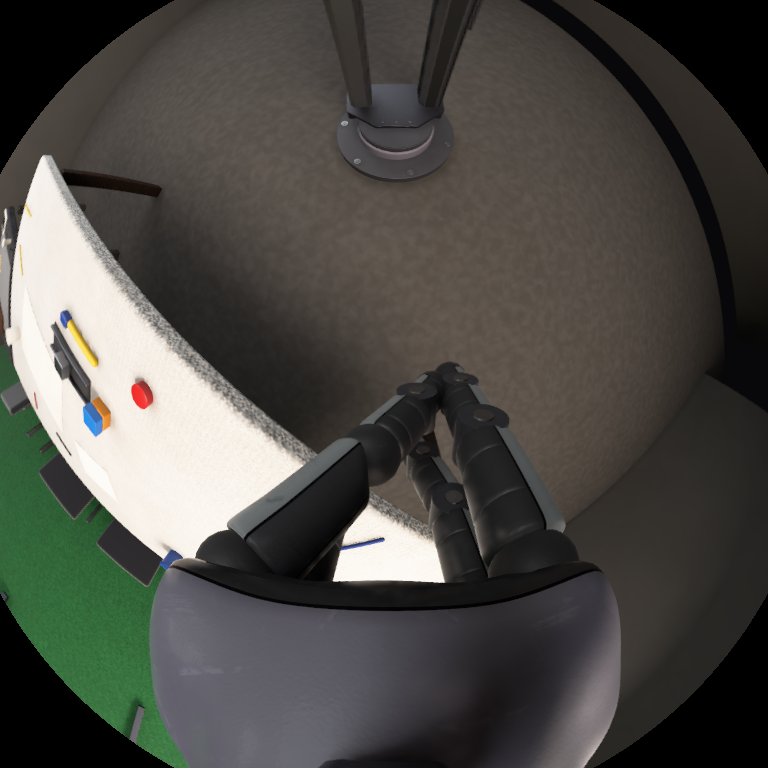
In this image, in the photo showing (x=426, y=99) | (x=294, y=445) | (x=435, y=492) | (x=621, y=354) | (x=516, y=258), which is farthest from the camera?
(x=621, y=354)

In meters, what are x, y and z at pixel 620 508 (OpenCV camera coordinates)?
(1.883, 0.991, 1.326)

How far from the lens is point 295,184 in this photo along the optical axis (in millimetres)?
844

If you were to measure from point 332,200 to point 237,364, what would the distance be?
876 millimetres

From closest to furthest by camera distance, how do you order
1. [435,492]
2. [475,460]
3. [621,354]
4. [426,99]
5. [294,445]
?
1. [475,460]
2. [435,492]
3. [294,445]
4. [426,99]
5. [621,354]

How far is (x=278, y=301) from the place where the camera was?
3.436 ft

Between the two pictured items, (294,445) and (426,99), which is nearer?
(294,445)

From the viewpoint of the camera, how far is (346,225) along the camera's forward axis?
92.5 cm

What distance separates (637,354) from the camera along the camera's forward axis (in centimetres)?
109.0

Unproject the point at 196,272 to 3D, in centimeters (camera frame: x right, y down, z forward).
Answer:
(-91.3, -54.3, 97.7)

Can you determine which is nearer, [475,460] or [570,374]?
[475,460]

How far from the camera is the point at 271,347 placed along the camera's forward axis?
112.9cm

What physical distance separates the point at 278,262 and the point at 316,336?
1.217 feet

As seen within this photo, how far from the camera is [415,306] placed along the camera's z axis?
3.459ft

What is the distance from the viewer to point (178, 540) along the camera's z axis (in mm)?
573

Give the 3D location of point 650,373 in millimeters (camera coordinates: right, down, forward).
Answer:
(1809, -71, 1134)

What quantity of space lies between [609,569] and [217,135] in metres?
3.597

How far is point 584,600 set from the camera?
0.064 feet

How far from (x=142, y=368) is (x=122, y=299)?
13.7 centimetres

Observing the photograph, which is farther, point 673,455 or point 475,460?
point 673,455

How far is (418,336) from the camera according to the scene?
3.622 ft

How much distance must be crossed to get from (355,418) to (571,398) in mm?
1185

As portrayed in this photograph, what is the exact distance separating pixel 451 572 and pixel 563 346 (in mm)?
1376
